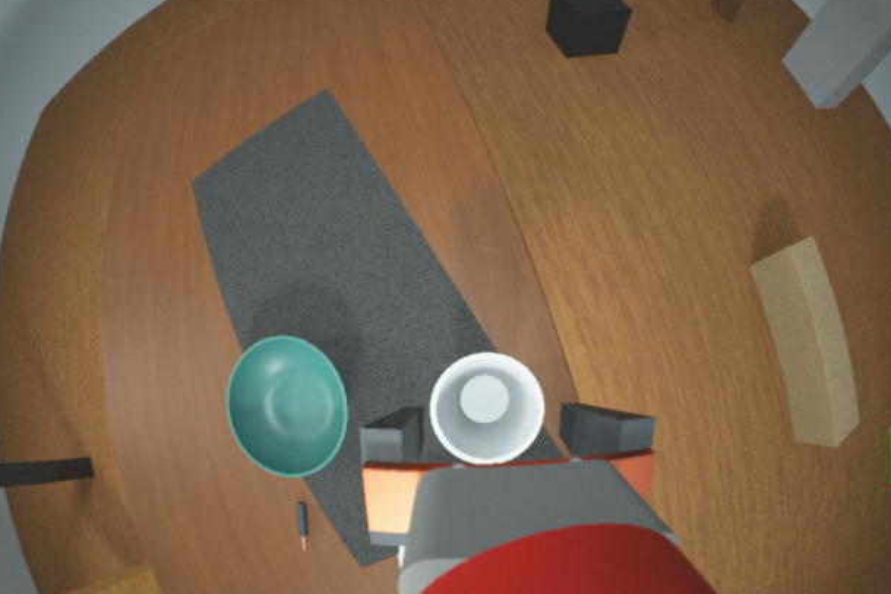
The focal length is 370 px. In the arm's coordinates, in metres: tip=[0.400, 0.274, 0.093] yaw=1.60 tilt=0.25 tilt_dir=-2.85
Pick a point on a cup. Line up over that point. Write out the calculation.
Cup: pixel (486, 408)
Where the gripper would land: (486, 402)
Gap right in the image: about 0.000 m
Gap up in the image: about -0.006 m
Image right, in the arm's axes = (cos(yaw), sin(yaw)) = (cos(1.60), sin(1.60)) = (-0.029, 1.000)
Image up, in the arm's axes = (-sin(yaw), cos(yaw)) = (-1.000, -0.029)
Move = gap right * image right + gap up * image up = 0.000 * (-0.029, 1.000) + (-0.006) * (-1.000, -0.029) = (0.006, 0.000) m
Goal = tip + move = (0.400, 0.274) + (0.006, 0.000) = (0.406, 0.274) m
Distance to move = sqrt(0.006^2 + 0.000^2) = 0.006 m
Already lined up (within 0.02 m)? 0.006 < 0.02, so yes
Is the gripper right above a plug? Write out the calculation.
Plug: pixel (302, 523)
Where the gripper would land: (486, 402)
Gap right in the image: about -0.170 m
Gap up in the image: about -0.125 m
Image right, in the arm's axes = (cos(yaw), sin(yaw)) = (cos(1.60), sin(1.60)) = (-0.029, 1.000)
Image up, in the arm's axes = (-sin(yaw), cos(yaw)) = (-1.000, -0.029)
Move = gap right * image right + gap up * image up = -0.170 * (-0.029, 1.000) + (-0.125) * (-1.000, -0.029) = (0.130, -0.166) m
Goal = tip + move = (0.400, 0.274) + (0.130, -0.166) = (0.530, 0.108) m
Distance to move = sqrt(0.130^2 + (-0.166)^2) = 0.211 m
Lined up (within 0.02 m)? 0.211 >= 0.02, so no
